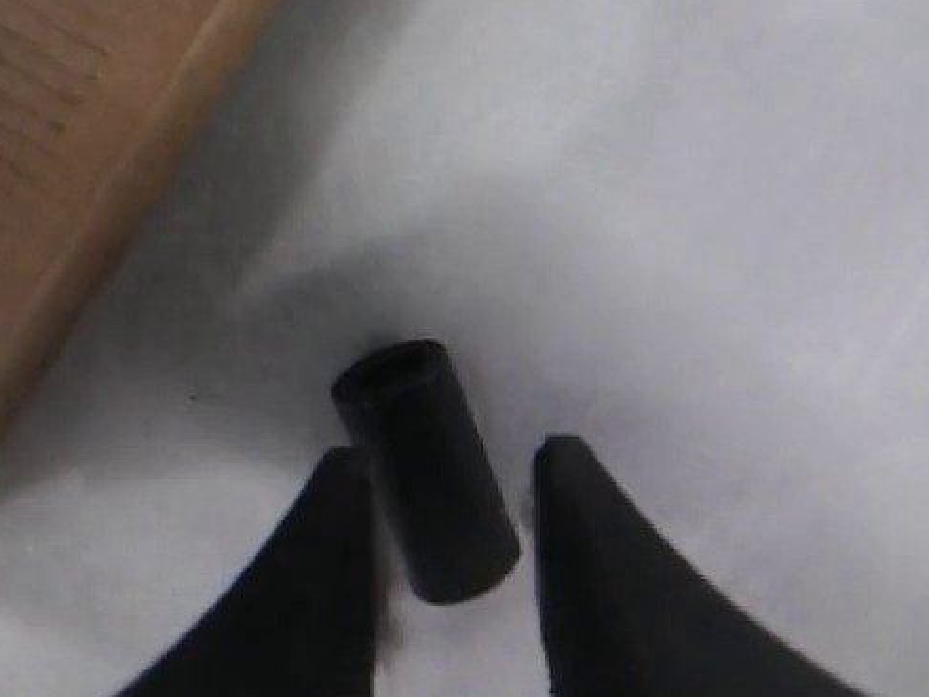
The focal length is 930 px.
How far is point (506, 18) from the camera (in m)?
0.108
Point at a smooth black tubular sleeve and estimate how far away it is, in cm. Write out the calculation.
Pixel: (420, 454)
Edge pixels: (380, 350), (478, 595)
Apparent span = sqrt((478 - 380)^2 + (595 - 350)^2) = 264 px
Real span ≈ 3.2 cm
Distance from the camera = focal length * real span / apparent span = 930 * 3.2 / 264 = 11.3 cm
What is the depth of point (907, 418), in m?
0.132
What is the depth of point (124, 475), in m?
0.111
